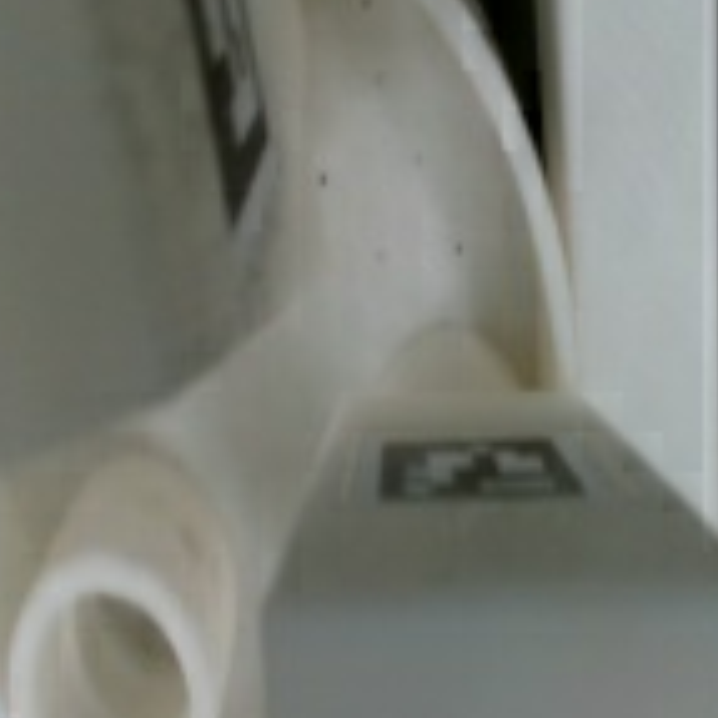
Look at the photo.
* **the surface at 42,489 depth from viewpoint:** 14.2 cm
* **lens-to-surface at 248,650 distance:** 15.2 cm
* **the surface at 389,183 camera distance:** 13.2 cm
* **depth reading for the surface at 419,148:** 13.0 cm
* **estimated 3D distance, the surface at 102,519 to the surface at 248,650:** 3.2 cm
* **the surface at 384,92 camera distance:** 12.9 cm
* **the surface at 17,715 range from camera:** 13.3 cm
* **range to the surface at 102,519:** 13.5 cm
